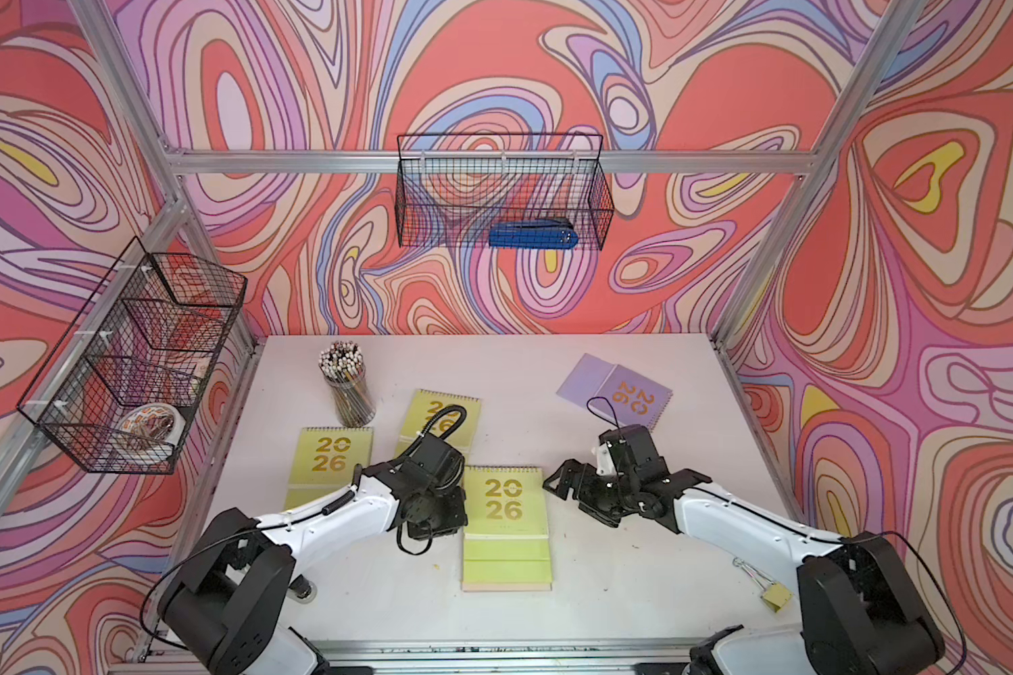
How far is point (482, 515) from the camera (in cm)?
89.4
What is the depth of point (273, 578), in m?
0.436
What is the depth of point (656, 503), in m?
0.649
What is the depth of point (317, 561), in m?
0.518
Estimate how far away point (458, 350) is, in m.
1.253
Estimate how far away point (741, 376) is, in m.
1.210
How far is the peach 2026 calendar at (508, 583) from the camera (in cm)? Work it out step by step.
Opposite edges: (462, 583), (553, 583)
Physical size ≈ 15.5 cm
Apparent size = 553 − 462 = 91 px
Focal length ≈ 500 px
Distance from the camera = focal length × physical size / apparent size = 500 × 15.5 / 91 = 85.2 cm
